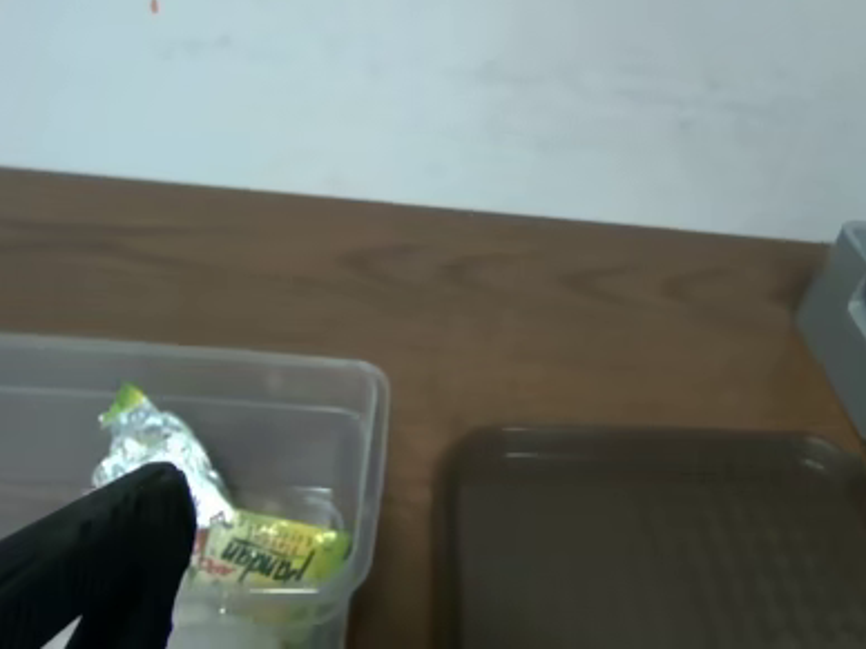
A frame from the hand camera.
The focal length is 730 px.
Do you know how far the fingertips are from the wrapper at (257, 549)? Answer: Around 12.6 in.
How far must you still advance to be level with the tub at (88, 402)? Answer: Around 9.1 in.
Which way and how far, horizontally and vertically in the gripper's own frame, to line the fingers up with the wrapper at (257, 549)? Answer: Left: 5.6 in, then down: 8.7 in.
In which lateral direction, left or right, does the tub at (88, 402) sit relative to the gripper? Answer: Left.
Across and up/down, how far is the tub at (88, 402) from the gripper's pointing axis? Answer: Left: 9.4 in, then down: 6.6 in.
